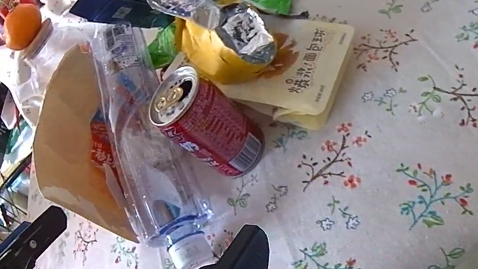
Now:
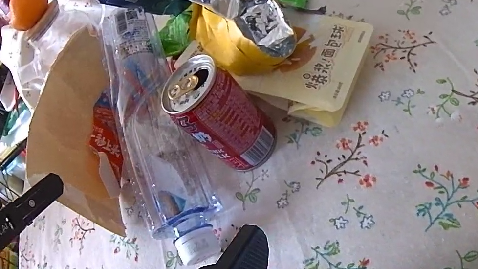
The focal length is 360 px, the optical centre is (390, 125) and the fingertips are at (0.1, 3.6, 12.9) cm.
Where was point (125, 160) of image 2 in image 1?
[119, 173]
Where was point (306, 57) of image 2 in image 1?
[288, 63]
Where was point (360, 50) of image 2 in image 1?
[342, 52]
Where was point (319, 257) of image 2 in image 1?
[308, 258]
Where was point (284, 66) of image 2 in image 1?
[267, 72]
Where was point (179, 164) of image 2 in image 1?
[172, 173]
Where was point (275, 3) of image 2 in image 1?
[254, 11]
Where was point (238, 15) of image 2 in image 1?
[219, 25]
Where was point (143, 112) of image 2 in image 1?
[135, 124]
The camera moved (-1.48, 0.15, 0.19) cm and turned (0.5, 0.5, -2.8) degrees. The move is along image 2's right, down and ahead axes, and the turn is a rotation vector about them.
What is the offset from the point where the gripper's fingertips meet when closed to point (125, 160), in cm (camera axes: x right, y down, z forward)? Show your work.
Same point in image 1: (119, 173)
Lens distortion: too large to triangulate
Estimated depth ≈ 21.6 cm
Right of the camera ≈ -19.9 cm
Down from the camera ≈ 2.6 cm
From the fingertips = (right, down, depth) − fingertips = (-19.9, 2.6, 21.6) − (0.1, 3.6, 12.9) = (-20.0, -1.0, 8.7) cm
Between the fingers? no
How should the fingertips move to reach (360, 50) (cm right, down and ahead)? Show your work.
Same point in image 1: (342, 52)
Lens distortion: small
Without the rotation = (342, 52) rotated by (-0.5, -0.5, 2.8) degrees = (342, 53)
Disparity in x = 342 − 360 = -18 px
Pixels from centre = 342 − 390 = -48 px
Depth = (focal length × move right − pixels from centre × move ahead) ÷ disparity = (360 × (-1.48) − (-48) × 0.19) ÷ (-18) = (-532.8 − (-9.12)) ÷ (-18) = -523.68 ÷ (-18) = 29.1 cm
Right of the camera = (x − centre x) × depth ÷ focal length = (360 − 390) × 29.1 ÷ 360 = -2.4 cm
Down from the camera = (y − centre y) × depth ÷ focal length = (50 − 125) × 29.1 ÷ 360 = -6.1 cm
From the fingertips = (right, down, depth) − fingertips = (-2.4, -6.1, 29.1) − (0.1, 3.6, 12.9) = (-2.5, -9.7, 16.2) cm
Between the fingers? no
